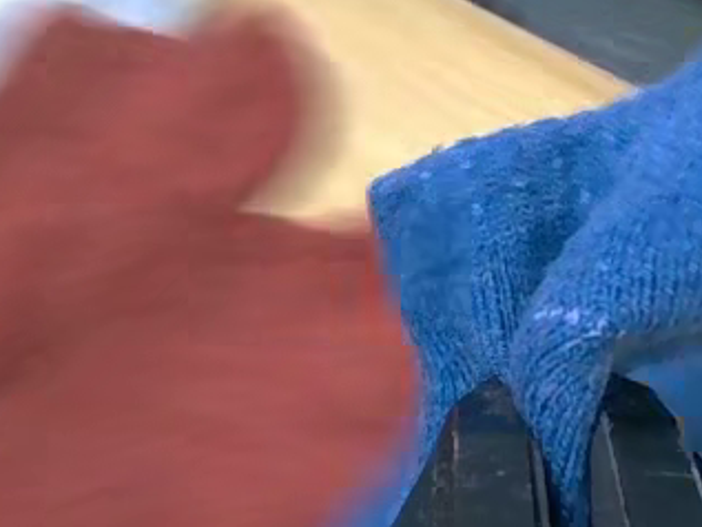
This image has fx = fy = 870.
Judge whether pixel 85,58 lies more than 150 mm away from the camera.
Yes.
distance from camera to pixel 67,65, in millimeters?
253
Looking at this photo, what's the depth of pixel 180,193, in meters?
0.230
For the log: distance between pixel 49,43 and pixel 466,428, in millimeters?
217
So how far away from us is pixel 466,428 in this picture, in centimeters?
7.9
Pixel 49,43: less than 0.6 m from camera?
Yes.
